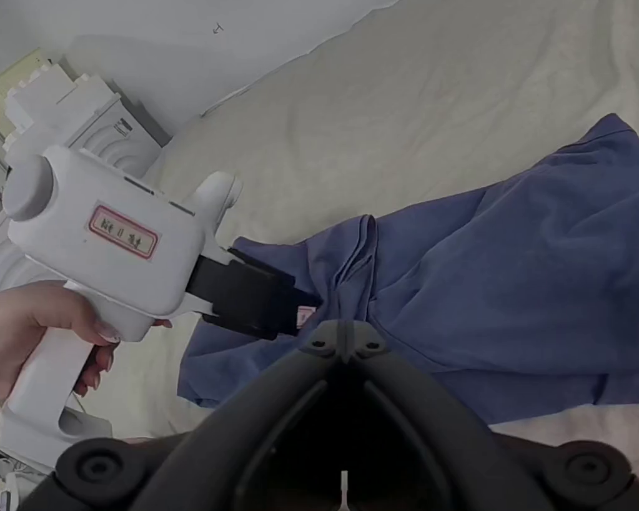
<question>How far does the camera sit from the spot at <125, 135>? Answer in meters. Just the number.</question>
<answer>1.395</answer>
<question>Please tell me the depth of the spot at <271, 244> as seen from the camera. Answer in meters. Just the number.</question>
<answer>0.413</answer>
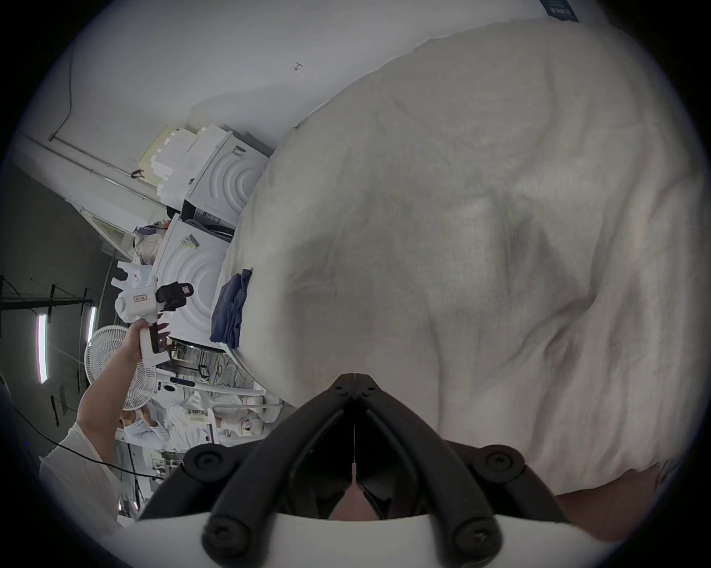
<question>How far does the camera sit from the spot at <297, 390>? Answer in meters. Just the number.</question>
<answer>0.265</answer>
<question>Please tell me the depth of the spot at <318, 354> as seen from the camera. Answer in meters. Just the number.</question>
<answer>0.253</answer>
